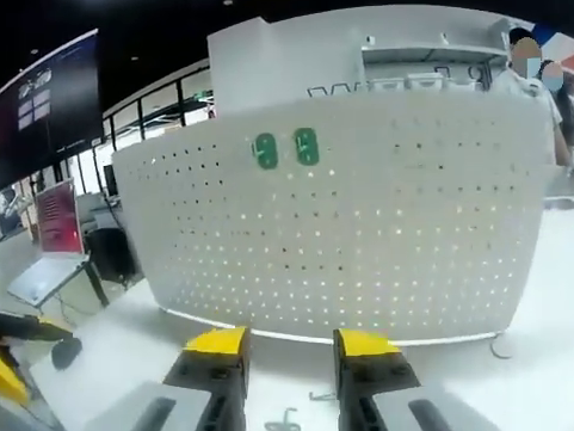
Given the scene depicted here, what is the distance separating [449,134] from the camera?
230 mm

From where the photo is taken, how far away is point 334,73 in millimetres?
2392

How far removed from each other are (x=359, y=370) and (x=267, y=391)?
314 mm

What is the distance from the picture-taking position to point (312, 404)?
0.896 feet

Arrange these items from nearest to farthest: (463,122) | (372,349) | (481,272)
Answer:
(372,349) → (463,122) → (481,272)

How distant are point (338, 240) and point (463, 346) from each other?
28.4 cm

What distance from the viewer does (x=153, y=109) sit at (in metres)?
3.86

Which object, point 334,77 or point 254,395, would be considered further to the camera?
point 334,77

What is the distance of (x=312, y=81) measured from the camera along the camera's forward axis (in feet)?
8.16

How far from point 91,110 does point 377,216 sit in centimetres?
69.8

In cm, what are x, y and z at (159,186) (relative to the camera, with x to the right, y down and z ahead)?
(-21.6, -4.8, 38.6)

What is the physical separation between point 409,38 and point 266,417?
3.07m

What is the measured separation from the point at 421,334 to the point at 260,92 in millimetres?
2803

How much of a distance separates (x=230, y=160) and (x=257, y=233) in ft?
0.35

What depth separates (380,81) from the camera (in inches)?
70.12

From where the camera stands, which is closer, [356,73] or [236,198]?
[236,198]

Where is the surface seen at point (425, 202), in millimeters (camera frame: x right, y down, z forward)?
(162, -15, 265)

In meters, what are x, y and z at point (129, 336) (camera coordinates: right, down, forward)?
(-0.344, 0.266, 0.428)

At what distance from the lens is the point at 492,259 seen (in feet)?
0.83

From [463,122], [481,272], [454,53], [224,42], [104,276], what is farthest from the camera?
[224,42]

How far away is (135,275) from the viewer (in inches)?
92.81

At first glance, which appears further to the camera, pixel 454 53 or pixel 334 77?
pixel 334 77

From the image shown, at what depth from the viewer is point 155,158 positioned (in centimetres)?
36.9
